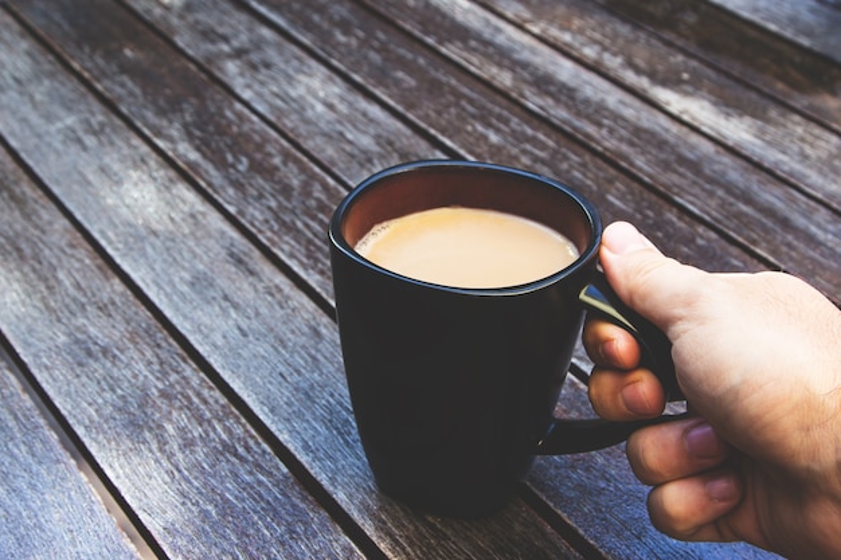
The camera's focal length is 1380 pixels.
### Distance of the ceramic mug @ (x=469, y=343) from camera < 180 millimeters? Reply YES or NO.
NO

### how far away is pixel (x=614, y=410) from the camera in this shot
approx. 472 millimeters

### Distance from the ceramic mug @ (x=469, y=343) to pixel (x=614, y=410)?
approx. 64 millimeters

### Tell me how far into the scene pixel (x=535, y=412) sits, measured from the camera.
approx. 477 millimeters

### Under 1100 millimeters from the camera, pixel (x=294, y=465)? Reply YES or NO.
YES

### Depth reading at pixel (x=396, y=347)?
approx. 450 millimeters

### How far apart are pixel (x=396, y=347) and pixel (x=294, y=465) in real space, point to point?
approx. 100 millimeters

